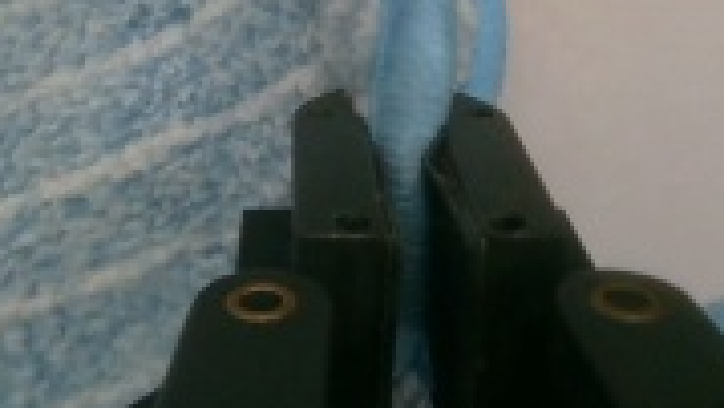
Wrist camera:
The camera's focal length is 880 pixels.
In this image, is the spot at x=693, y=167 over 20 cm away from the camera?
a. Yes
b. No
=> b
